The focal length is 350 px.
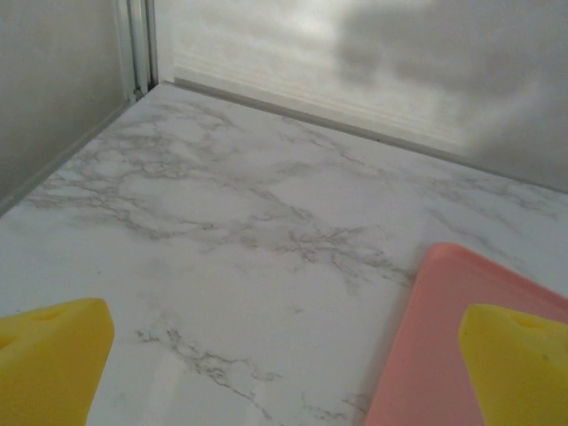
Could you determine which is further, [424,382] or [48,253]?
[48,253]

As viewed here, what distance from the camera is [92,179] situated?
1.040 feet

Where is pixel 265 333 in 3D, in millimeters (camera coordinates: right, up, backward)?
(-12, -85, -242)

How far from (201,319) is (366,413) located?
12.3 centimetres

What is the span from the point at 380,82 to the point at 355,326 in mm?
321

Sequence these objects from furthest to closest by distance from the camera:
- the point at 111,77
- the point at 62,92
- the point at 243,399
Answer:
1. the point at 111,77
2. the point at 62,92
3. the point at 243,399

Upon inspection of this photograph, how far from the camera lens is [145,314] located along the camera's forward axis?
235mm

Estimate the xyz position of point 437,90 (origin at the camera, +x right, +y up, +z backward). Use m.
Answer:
(0.196, 0.154, -0.437)

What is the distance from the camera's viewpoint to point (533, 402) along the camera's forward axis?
68 millimetres

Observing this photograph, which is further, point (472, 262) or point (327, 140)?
point (327, 140)

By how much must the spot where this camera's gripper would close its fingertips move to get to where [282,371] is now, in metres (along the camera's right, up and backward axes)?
(-0.001, -0.074, -0.129)

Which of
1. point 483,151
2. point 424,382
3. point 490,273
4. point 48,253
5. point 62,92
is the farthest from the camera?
point 483,151

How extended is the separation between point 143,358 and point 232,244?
0.110 metres

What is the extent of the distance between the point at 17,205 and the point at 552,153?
1.999 ft

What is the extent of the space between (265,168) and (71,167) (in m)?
0.187

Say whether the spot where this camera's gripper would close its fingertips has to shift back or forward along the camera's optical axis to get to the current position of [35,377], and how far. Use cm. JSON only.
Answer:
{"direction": "back", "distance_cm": 2.7}

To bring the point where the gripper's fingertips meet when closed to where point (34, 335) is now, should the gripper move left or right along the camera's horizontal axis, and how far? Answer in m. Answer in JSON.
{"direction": "left", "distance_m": 0.052}

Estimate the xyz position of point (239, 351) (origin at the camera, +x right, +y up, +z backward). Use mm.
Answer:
(-29, -92, -229)

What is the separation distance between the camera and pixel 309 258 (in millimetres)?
297

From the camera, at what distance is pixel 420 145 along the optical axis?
19.17 inches

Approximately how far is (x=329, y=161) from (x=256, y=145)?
8.7 cm

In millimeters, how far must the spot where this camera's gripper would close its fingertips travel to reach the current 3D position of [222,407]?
143

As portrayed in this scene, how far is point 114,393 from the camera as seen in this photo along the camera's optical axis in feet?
0.650

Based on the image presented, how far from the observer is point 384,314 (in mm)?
270

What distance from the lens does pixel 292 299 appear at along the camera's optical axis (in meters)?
0.265

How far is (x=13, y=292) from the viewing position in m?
0.229

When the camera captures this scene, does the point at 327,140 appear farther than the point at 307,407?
Yes
